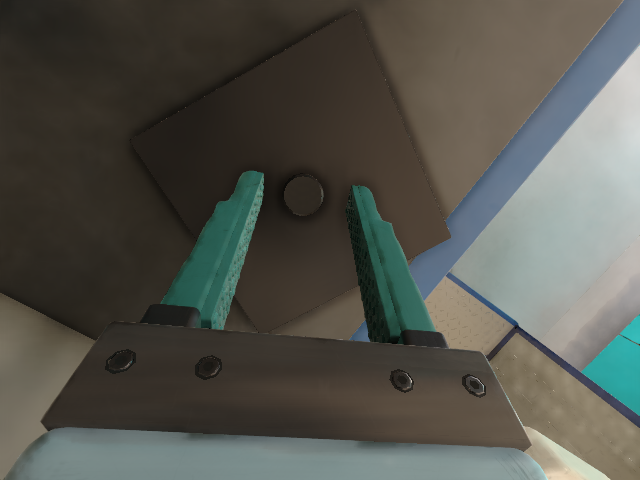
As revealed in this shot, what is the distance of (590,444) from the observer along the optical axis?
713mm

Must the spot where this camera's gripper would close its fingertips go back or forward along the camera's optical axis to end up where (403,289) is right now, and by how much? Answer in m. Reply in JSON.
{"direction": "back", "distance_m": 0.070}

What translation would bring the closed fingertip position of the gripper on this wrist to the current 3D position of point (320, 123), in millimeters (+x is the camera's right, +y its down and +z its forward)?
(8, -44, 13)

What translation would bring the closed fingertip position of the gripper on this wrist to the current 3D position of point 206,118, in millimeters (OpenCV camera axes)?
(-59, -45, 9)

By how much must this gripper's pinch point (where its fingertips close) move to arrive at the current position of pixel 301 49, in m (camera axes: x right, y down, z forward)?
(-0.003, -0.081, 0.003)

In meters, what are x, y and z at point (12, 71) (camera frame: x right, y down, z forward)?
(-0.182, -0.100, 0.177)

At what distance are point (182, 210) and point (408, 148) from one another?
14.6cm

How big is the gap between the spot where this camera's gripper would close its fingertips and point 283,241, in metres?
0.044

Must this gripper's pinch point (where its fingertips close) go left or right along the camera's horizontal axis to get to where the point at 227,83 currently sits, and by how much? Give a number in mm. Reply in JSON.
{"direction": "left", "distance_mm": 45}

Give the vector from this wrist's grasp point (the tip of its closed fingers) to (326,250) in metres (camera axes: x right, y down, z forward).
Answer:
(0.012, 0.033, 0.033)

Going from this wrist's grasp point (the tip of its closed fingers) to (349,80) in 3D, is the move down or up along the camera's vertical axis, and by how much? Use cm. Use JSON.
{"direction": "up", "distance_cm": 6.7}

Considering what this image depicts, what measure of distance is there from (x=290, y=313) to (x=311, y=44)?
167mm

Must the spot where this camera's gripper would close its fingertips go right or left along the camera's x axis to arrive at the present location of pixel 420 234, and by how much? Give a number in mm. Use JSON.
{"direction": "right", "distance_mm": 75}

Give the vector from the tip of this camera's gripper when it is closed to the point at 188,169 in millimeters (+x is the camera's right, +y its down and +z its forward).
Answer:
(-72, -16, 15)

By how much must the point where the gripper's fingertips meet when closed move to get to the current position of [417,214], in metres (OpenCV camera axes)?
(0.072, 0.010, 0.031)

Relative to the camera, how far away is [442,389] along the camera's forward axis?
0.058 meters

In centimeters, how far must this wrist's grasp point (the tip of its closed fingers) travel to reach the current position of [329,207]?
3.0

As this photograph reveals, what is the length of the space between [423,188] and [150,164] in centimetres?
16.9

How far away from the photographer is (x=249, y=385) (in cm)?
5.3

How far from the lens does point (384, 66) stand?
18.9 cm
